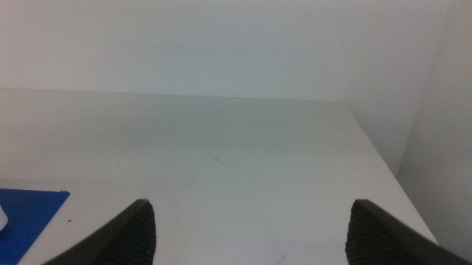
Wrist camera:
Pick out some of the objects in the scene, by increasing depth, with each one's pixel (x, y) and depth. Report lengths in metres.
1. blue mat: [28, 213]; 0.340 m
2. white object: [232, 180]; 0.401 m

